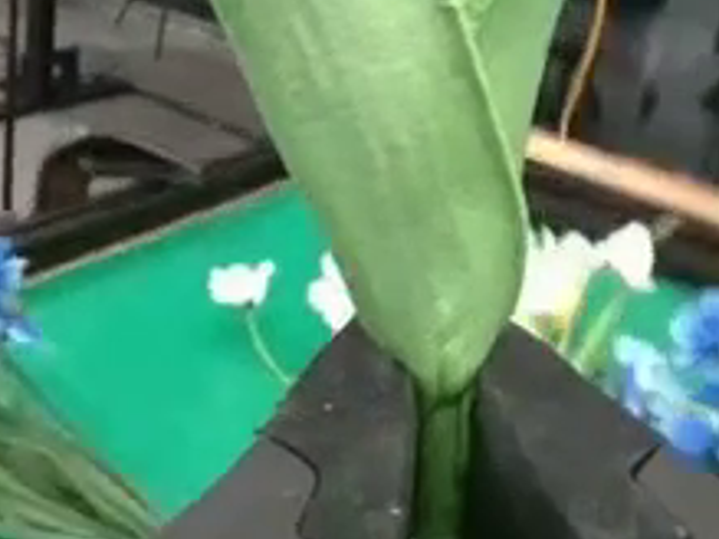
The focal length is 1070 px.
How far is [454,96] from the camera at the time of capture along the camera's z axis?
0.285 feet

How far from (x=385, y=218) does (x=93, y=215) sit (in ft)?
1.414

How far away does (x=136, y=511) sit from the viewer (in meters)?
0.328

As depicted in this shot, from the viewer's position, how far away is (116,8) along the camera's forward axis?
382.4cm

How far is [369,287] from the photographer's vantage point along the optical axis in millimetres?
91

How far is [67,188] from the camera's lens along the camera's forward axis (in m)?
0.535

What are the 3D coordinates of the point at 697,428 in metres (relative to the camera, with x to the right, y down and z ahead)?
(0.117, 0.054, 0.380)

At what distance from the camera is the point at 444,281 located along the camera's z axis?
90mm

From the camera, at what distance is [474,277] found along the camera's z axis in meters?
0.090

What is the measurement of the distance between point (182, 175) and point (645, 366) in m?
0.262

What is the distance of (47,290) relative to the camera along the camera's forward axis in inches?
18.17

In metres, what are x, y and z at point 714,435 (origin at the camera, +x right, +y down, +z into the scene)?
(0.123, 0.057, 0.381)

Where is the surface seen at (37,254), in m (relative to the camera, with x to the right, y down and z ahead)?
(-0.145, -0.007, 0.472)

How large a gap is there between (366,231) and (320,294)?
1.335 feet

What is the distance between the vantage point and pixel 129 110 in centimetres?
293.9
